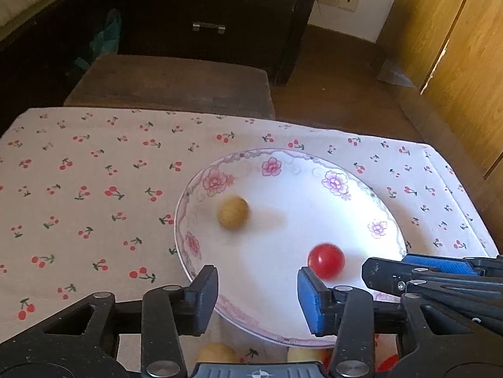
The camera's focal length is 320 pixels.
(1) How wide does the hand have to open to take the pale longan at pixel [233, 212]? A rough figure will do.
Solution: Approximately 1 in.
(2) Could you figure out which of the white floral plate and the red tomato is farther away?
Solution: The white floral plate.
